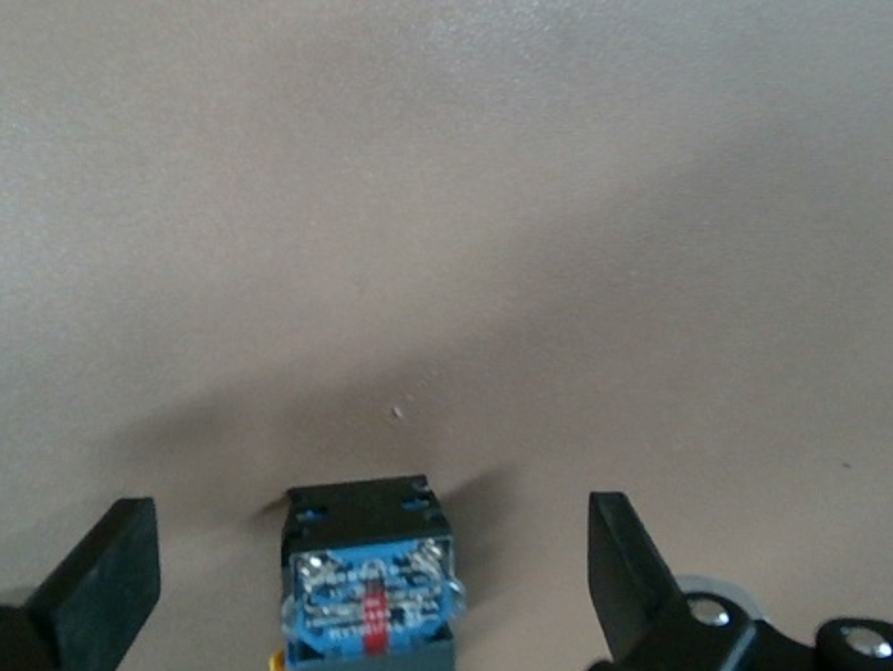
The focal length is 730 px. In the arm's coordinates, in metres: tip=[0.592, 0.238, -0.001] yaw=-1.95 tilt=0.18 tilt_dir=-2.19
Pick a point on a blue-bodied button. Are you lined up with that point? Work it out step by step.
Blue-bodied button: at (369, 583)
Where the gripper would land: (377, 512)
Gap right in the image ~ -0.004 m
Gap up in the image ~ -0.006 m
Image right, in the arm's axes = (cos(yaw), sin(yaw)) = (cos(-1.95), sin(-1.95)) = (-0.370, -0.929)
Image up, in the arm's axes = (-sin(yaw), cos(yaw)) = (0.929, -0.370)
Move = gap right * image right + gap up * image up = -0.004 * (-0.370, -0.929) + (-0.006) * (0.929, -0.370) = (-0.004, 0.006) m
Goal = tip + move = (0.592, 0.238) + (-0.004, 0.006) = (0.588, 0.244) m
Distance to move = sqrt((-0.004)**2 + 0.006**2) = 0.007 m
Lined up (within 0.02 m)? 0.007 < 0.02, so yes
